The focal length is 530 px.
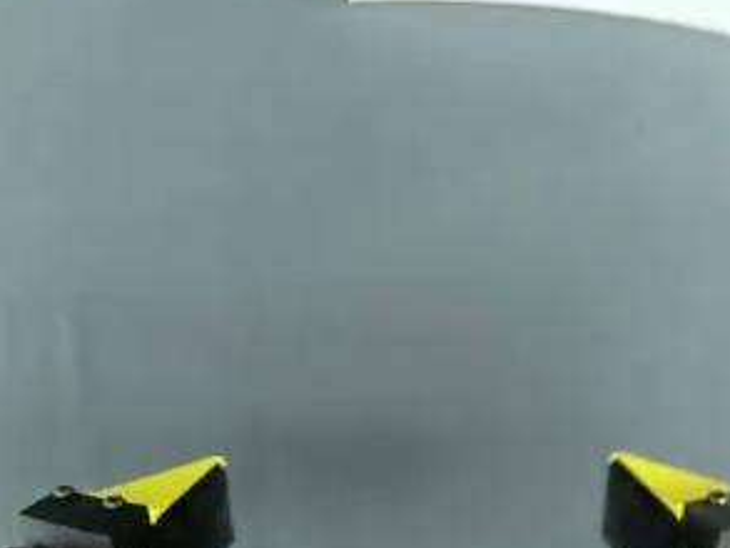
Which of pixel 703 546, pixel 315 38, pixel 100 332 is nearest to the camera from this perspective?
pixel 703 546

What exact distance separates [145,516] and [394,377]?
0.19 m

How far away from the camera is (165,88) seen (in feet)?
1.04

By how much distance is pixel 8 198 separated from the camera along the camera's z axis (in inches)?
11.98

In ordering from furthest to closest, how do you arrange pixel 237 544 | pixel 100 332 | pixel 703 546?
1. pixel 100 332
2. pixel 237 544
3. pixel 703 546

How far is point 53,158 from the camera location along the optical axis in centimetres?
30.9

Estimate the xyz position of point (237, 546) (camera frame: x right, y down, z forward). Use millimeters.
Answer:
(-70, 143, 247)

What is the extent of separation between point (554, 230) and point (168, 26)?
29.5 cm

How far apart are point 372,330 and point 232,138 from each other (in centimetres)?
14.1

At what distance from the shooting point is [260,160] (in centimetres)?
29.9

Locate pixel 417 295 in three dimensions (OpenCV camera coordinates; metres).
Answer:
(0.027, 0.011, 0.275)

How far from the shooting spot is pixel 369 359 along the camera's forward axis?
26.8 centimetres

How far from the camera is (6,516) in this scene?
25.3 cm

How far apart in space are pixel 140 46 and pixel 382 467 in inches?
12.45

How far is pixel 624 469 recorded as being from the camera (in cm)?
9.9

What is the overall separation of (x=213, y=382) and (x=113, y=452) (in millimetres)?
75

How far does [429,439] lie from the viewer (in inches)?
10.11

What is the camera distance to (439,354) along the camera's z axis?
10.51 inches

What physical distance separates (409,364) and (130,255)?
0.563 feet

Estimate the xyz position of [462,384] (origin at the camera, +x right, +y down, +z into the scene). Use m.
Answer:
(0.049, 0.057, 0.263)

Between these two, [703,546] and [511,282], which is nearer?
[703,546]

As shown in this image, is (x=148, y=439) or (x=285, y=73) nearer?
(x=148, y=439)

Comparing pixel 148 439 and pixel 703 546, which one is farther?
pixel 148 439
